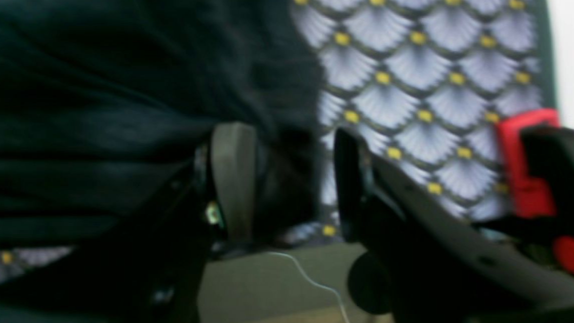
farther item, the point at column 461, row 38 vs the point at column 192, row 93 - the point at column 461, row 38
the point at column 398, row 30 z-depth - 138 millimeters
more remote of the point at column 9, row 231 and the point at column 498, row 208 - the point at column 498, row 208
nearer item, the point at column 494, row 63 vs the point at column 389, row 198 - the point at column 389, row 198
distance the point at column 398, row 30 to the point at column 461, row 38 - 34 millimeters
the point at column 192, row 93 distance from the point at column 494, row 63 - 154 millimeters
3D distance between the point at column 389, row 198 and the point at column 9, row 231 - 166 millimeters
